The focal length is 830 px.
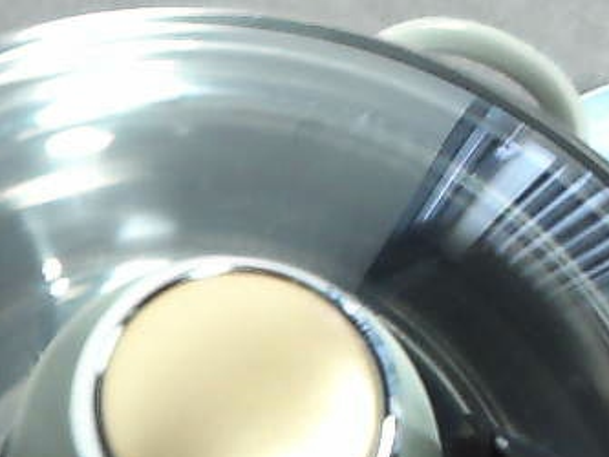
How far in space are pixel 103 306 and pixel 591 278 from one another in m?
0.130

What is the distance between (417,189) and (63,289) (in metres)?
0.099

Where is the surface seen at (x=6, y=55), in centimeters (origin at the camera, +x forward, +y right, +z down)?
(20.3, -7.4, -4.3)

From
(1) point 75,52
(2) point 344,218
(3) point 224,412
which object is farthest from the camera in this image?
(2) point 344,218

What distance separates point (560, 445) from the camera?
21.8 cm

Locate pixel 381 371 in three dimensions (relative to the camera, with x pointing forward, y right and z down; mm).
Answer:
(121, 11, 21)

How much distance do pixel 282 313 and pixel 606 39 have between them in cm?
35.3

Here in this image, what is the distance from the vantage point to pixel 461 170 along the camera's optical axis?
22.2 centimetres

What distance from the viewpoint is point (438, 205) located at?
8.92 inches

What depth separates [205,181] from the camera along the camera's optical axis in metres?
0.227

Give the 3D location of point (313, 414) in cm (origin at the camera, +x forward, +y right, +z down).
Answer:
(11.6, 0.1, 2.6)

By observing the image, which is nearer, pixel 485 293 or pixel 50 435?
pixel 50 435

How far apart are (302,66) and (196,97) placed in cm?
2.9

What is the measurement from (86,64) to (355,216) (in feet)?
0.271

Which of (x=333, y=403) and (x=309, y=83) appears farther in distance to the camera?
(x=309, y=83)

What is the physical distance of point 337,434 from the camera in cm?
11.5

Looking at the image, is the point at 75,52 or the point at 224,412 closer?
the point at 224,412

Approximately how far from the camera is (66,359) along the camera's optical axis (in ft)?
0.409

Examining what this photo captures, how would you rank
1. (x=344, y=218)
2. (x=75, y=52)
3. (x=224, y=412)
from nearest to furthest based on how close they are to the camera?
1. (x=224, y=412)
2. (x=75, y=52)
3. (x=344, y=218)

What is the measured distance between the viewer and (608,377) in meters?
0.210

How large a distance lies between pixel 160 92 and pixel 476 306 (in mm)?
102

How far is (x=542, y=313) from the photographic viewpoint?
219 millimetres

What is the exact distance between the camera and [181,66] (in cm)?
21.6
